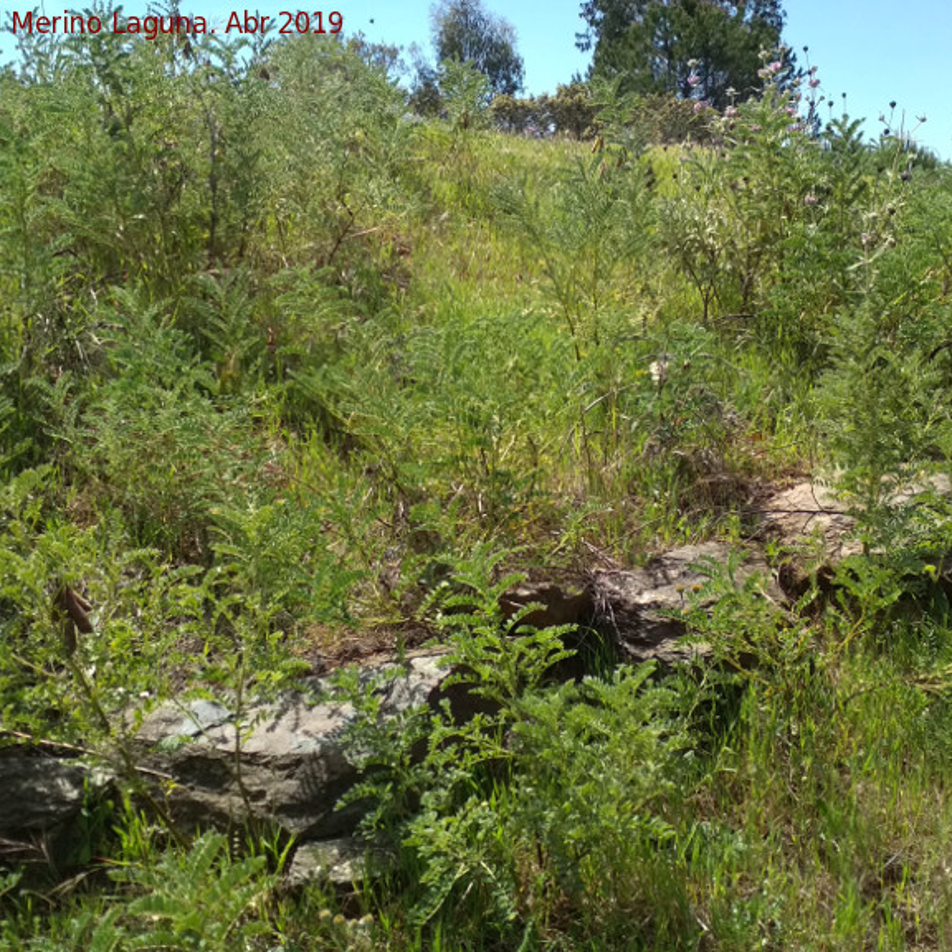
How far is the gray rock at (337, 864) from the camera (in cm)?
285.9
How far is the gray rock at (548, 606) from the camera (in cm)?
361.1
